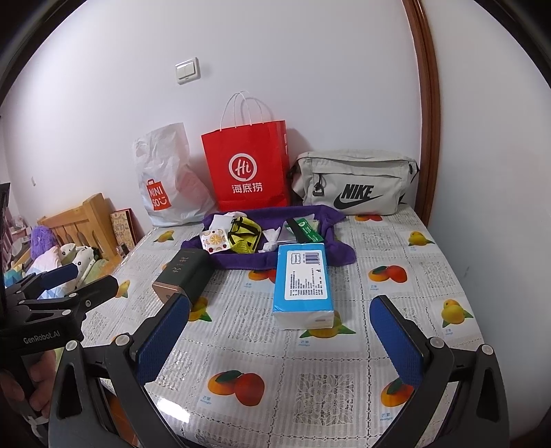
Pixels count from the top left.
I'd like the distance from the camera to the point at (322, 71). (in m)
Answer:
0.507 meters
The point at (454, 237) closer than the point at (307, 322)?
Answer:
No
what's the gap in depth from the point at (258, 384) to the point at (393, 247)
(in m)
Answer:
0.214 meters
